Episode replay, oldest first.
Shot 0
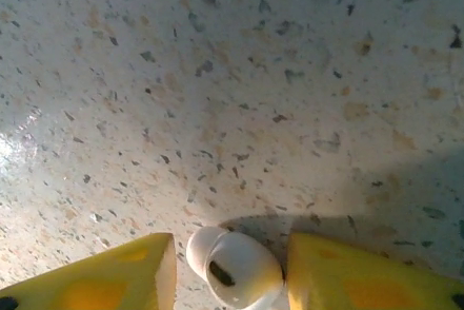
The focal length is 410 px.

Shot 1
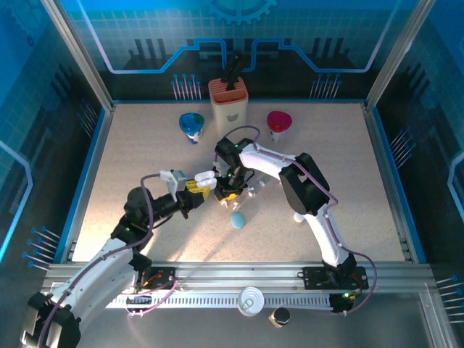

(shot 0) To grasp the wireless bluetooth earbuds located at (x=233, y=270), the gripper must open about 15 millimeters.
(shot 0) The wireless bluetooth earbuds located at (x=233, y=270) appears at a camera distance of 90 millimeters.
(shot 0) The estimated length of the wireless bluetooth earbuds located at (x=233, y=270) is 25 millimeters.
